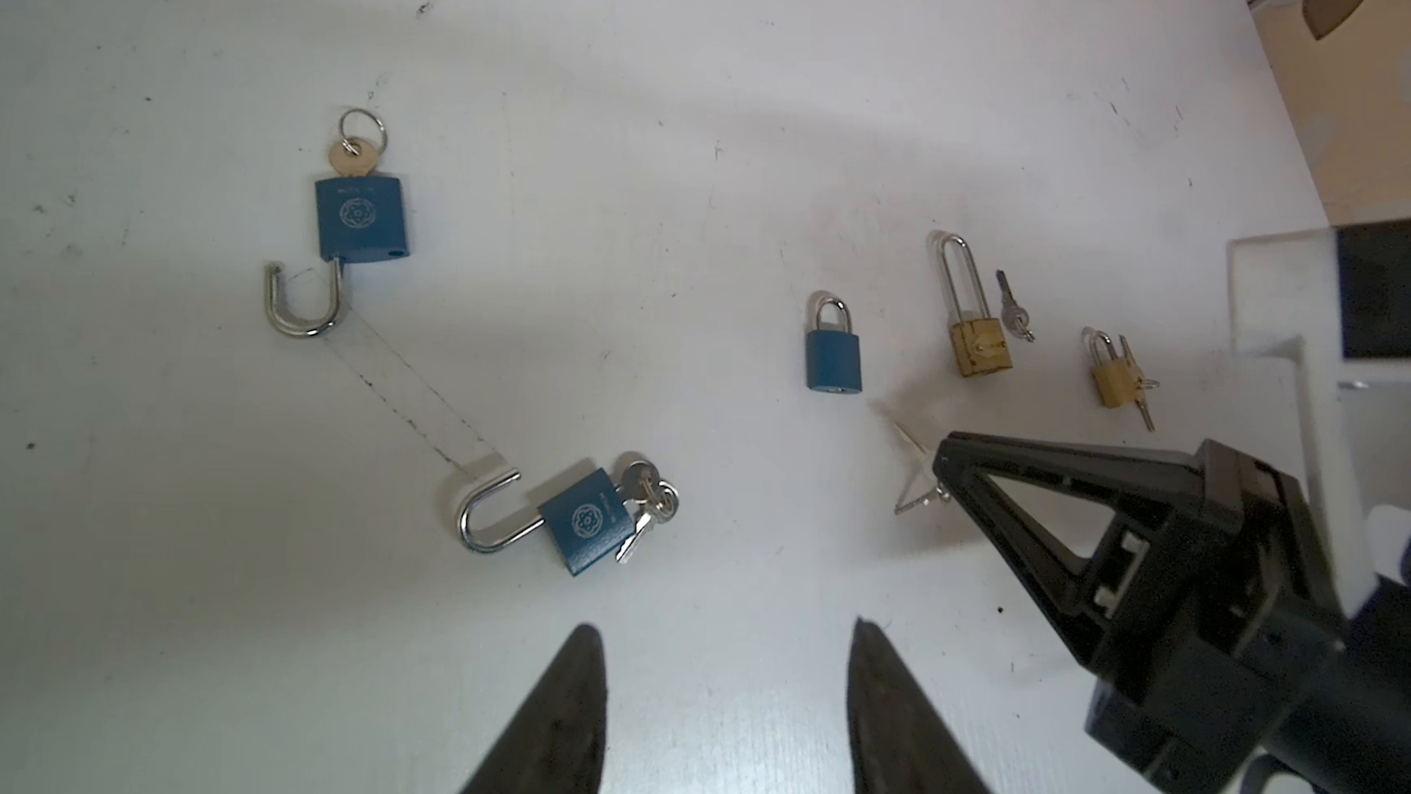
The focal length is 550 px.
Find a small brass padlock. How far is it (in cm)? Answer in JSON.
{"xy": [1118, 375], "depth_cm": 32.1}
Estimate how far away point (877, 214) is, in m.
0.29
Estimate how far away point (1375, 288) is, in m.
0.13
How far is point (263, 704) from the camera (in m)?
0.15
